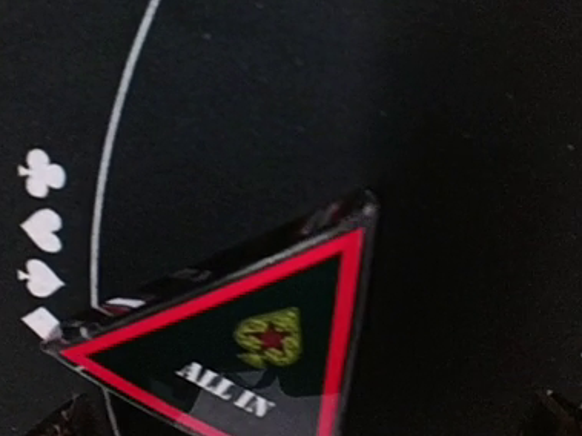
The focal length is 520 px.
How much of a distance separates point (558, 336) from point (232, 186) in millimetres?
79

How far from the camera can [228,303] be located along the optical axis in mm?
88

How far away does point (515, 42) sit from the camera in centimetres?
8.5

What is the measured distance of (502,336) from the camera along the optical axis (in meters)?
0.10

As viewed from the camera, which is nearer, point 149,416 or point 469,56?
point 469,56

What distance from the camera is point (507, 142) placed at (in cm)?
9.1

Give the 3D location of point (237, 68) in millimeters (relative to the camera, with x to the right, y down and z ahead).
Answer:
(-9, -25, 85)

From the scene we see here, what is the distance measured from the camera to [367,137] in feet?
0.29

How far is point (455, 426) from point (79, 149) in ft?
0.33

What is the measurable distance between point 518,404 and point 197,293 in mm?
81

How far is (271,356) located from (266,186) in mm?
31

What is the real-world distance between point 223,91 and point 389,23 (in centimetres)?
3.1

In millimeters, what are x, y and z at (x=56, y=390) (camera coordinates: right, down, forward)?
(-53, 40, 106)

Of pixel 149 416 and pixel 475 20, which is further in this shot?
pixel 149 416

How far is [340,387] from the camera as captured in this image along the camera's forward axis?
0.313ft

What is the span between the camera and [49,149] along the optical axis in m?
0.09

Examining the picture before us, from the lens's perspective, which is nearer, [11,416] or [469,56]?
[469,56]

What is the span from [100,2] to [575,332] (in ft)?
0.39

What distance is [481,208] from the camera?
95 mm

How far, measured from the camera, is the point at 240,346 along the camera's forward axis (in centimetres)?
9.1

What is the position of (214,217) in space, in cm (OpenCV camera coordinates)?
(-1.4, 0.0, 9.4)
